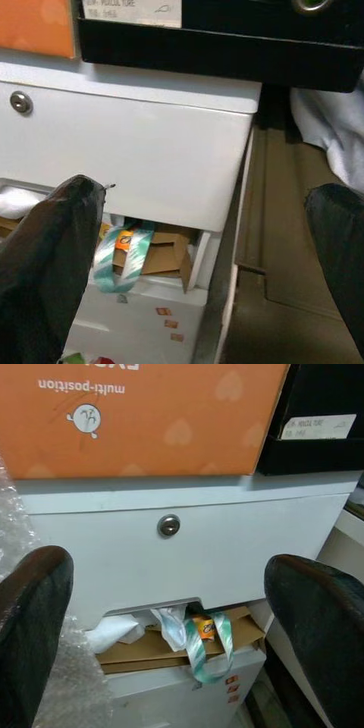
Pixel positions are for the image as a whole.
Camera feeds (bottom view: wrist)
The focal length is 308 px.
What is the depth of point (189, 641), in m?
0.427
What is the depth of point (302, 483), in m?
0.310
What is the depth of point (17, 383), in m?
0.170
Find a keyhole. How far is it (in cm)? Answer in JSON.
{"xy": [170, 525], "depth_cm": 28.9}
